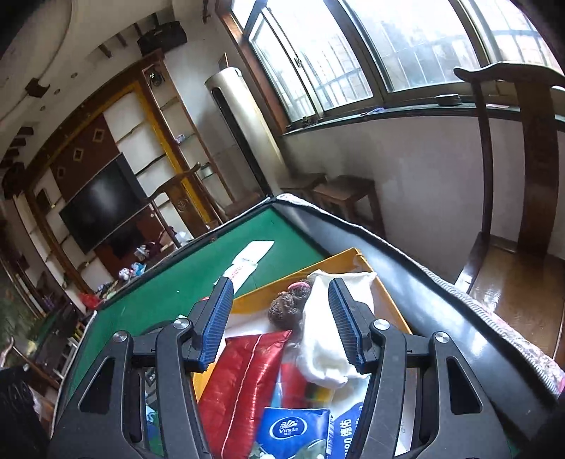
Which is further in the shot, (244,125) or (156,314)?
(244,125)

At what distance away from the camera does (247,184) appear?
2.555 meters

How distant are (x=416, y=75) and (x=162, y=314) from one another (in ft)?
3.936

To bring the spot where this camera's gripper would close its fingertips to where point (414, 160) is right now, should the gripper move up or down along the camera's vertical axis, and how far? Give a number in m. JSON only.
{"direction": "up", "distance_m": 0.324}

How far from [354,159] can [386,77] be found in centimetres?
50.7

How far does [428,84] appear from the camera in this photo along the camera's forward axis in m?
0.580

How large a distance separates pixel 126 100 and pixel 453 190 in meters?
3.335

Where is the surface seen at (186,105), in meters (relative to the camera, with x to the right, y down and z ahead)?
(-1.084, -1.451, 2.106)

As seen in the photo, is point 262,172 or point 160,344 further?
point 262,172

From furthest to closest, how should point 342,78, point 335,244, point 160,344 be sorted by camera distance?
point 342,78, point 335,244, point 160,344

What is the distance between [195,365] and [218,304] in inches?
1.29

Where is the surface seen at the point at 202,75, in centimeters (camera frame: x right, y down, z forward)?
(-91.8, -183.9, 202.3)

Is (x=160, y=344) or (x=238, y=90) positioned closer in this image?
(x=160, y=344)

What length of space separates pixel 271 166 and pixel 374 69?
4.716 ft

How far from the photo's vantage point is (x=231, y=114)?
1941 millimetres

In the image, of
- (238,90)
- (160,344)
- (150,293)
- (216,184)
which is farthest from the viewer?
(216,184)

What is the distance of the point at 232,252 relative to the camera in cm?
54.6

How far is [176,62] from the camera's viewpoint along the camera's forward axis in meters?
1.902

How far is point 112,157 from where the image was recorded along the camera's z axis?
78.69 inches

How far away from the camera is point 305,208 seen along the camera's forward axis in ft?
1.920

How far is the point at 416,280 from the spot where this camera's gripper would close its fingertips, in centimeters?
20.2

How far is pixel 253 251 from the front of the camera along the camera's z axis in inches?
19.63

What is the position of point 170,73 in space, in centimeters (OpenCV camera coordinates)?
(-133.3, -190.9, 193.0)

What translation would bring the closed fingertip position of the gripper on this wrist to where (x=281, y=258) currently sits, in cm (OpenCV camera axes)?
(0.4, 2.1, 30.1)

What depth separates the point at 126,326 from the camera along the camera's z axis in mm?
437

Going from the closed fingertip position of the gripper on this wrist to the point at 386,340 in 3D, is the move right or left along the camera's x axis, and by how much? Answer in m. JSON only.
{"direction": "right", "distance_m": 0.037}

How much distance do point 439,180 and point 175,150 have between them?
253.4 centimetres
